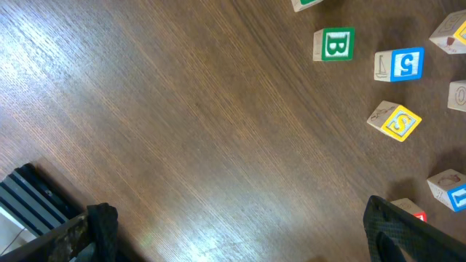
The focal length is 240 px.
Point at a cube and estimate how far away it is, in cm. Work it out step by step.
Pixel: (447, 183)
Edge pixels: (446, 170), (446, 205)
Size in the image = 205 - 170 = 35 px
Real size ≈ 4.1 cm
Depth = focal length × real size / size in the image = 240 × 4.1 / 35 = 28.1 cm
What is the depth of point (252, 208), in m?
0.315
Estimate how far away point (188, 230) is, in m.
0.329
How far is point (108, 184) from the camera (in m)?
0.315
